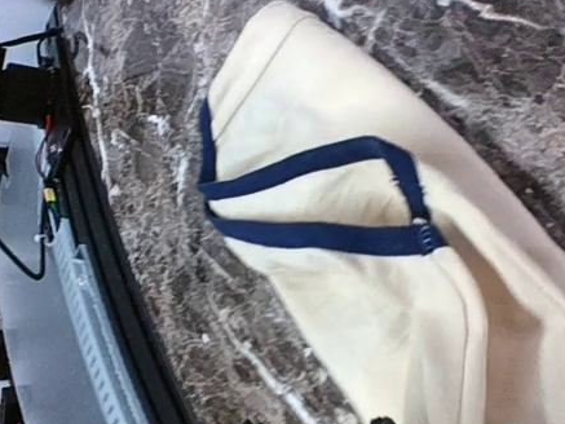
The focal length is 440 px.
### Give the depth of pixel x=340, y=197 relative to the camera. No need to be exact.
about 0.13 m

### How much more distant than pixel x=433, y=263 is pixel x=426, y=22? No need to be exact.
about 0.04 m

### How much greater is the camera distance to pixel x=51, y=12 than to pixel x=557, y=44? No need to be exact.
about 0.45 m

